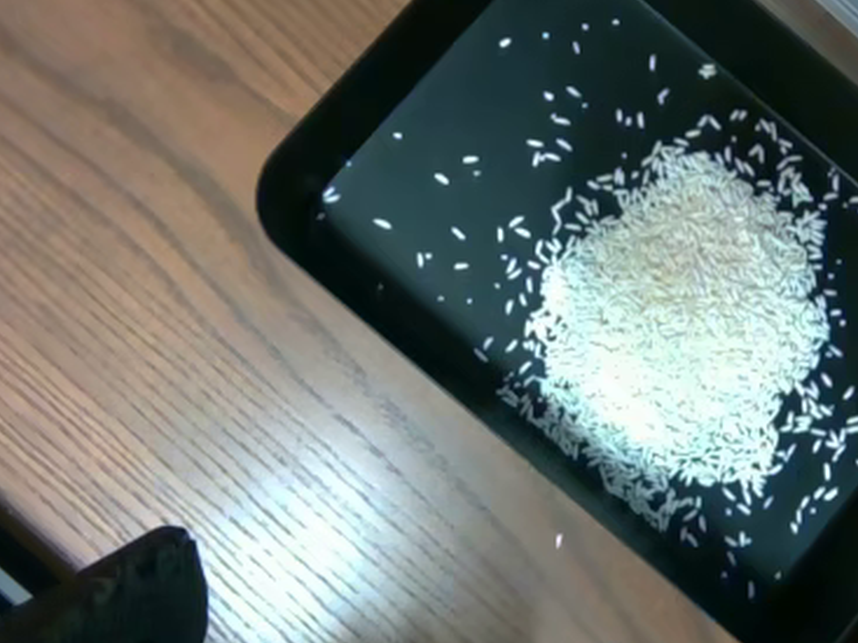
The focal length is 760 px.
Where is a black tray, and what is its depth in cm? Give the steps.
Pixel: (438, 99)
Opposite edges: (517, 448), (838, 73)
Apparent size = √((838 − 517)² + (448 − 73)²) = 494 px
Actual size ≈ 19.6 cm
Distance = focal length × actual size ÷ apparent size = 760 × 19.6 ÷ 494 = 30.2 cm
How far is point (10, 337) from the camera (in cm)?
30.2
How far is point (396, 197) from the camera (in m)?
0.310
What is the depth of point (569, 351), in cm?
30.9
